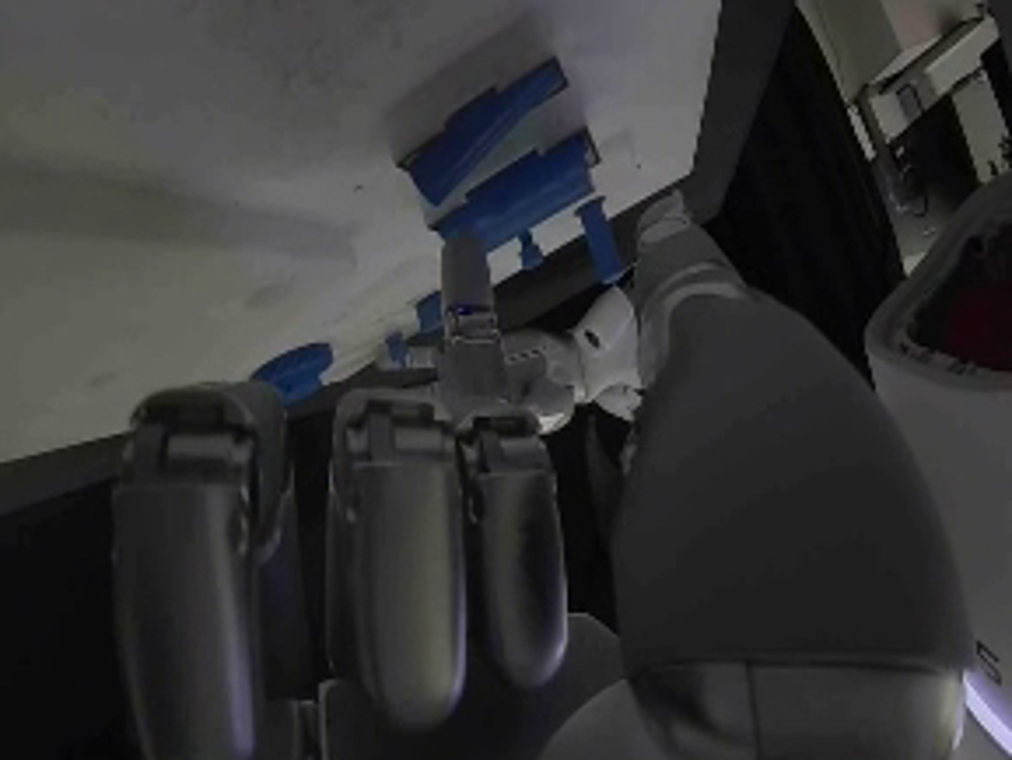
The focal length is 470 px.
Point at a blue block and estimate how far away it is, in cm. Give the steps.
Position in the image: (474, 131)
Edges: (419, 186), (551, 61)
Size in the image = sqrt((551 - 419)^2 + (186 - 61)^2) = 182 px
True size: about 5.0 cm
Depth = focal length * true size / size in the image = 470 * 5.0 / 182 = 12.9 cm
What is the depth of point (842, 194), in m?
1.186
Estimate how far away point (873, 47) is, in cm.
103.1
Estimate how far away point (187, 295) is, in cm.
12.8
